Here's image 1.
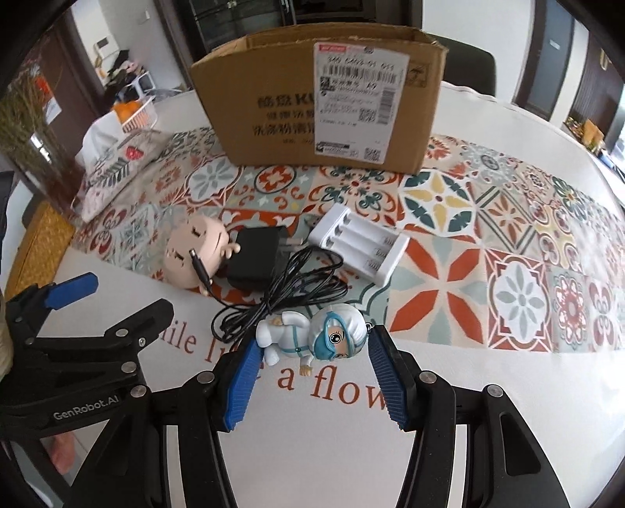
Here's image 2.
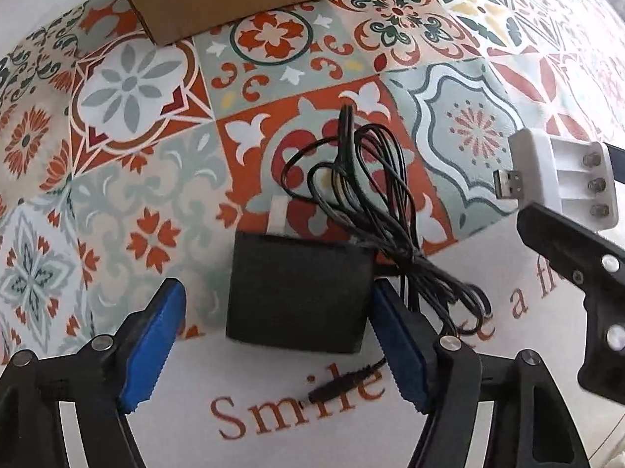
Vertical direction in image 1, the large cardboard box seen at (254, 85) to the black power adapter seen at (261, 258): down.
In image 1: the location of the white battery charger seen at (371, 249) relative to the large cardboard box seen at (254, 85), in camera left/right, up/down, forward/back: 10.3 cm right, 15.2 cm down and 3.0 cm forward
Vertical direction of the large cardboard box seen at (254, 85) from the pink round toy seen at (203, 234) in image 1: up
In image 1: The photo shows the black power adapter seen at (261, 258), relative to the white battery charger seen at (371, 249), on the left.
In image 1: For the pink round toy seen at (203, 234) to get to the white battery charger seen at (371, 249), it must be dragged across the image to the right.
